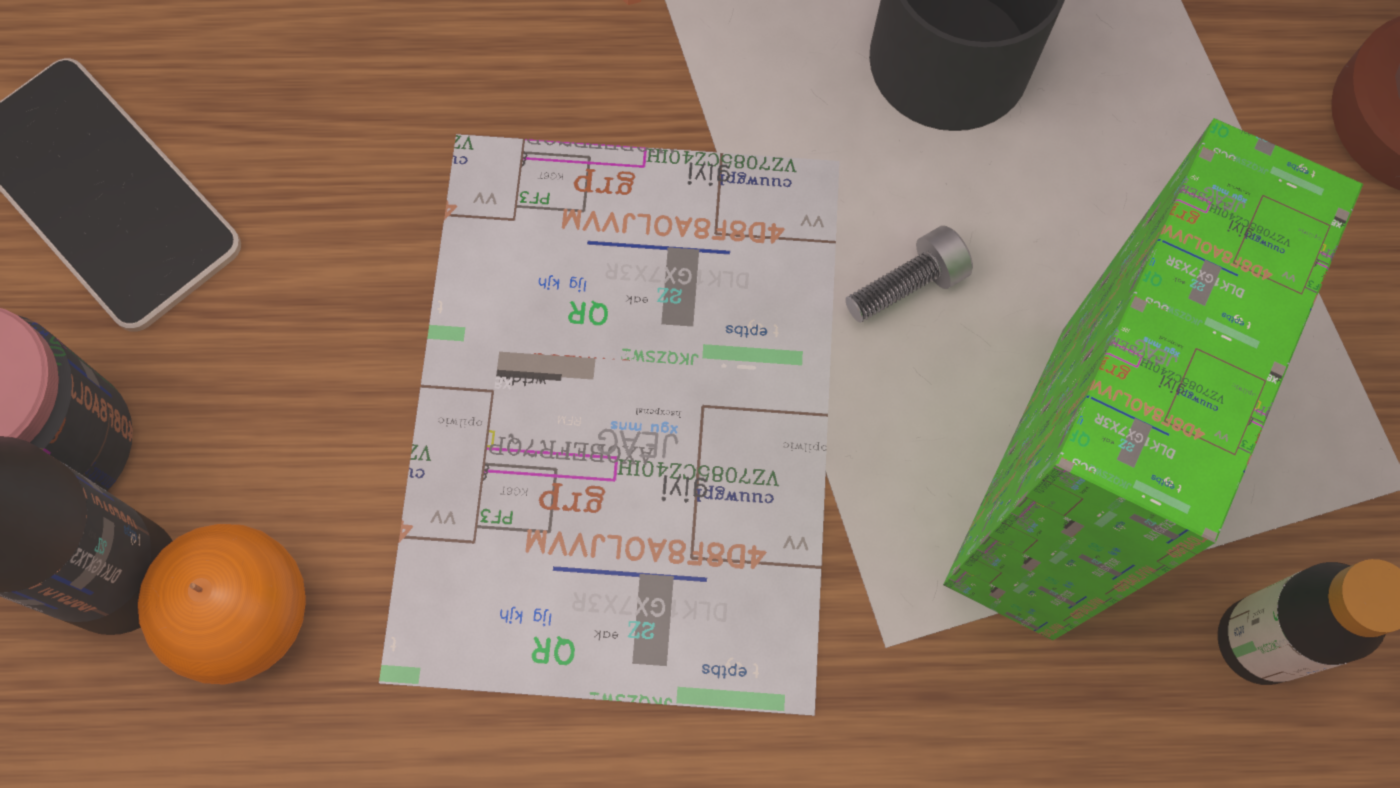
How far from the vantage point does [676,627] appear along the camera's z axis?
693mm

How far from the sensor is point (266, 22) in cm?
79.8

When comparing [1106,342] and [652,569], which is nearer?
[1106,342]

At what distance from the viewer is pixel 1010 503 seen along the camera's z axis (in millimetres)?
573

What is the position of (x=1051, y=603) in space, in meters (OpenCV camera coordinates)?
(0.158, 0.094, 0.638)

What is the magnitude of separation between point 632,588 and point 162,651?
21.8cm

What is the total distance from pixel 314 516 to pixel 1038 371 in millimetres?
377

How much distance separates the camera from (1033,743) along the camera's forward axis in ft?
2.227

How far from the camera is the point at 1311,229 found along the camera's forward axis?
0.517 m

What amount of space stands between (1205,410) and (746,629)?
0.897 feet

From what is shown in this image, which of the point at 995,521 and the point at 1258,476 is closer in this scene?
the point at 995,521

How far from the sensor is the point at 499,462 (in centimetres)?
71.8

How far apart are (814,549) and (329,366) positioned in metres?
0.267

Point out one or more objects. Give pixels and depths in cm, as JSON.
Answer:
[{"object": "phone", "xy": [107, 197], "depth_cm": 75.4}, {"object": "bottle", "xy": [1311, 621], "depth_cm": 60.2}]

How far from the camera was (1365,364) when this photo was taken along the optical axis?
29.20 inches

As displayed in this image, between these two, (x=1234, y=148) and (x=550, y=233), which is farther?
(x=550, y=233)

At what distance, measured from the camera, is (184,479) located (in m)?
0.715

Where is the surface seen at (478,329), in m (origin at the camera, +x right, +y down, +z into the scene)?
(-0.116, -0.034, 0.740)
